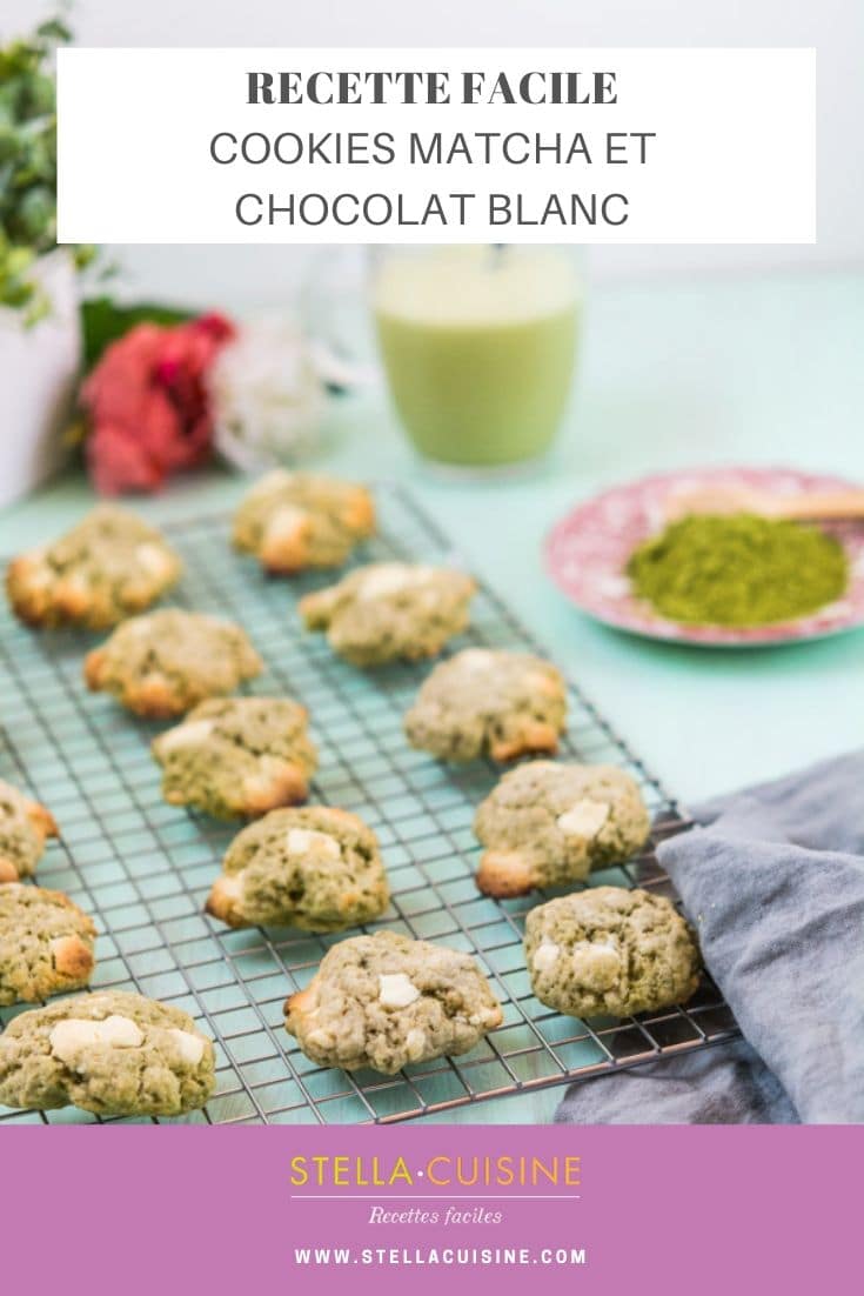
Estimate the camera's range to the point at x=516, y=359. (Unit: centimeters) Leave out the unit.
107.8
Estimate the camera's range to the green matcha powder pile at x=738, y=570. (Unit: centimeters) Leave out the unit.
94.5
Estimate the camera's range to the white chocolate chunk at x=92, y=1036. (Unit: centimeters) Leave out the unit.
70.2
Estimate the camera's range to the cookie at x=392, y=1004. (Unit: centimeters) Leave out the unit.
71.4
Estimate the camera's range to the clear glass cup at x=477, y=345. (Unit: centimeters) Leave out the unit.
107.1
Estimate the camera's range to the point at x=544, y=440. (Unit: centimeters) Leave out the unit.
111.8
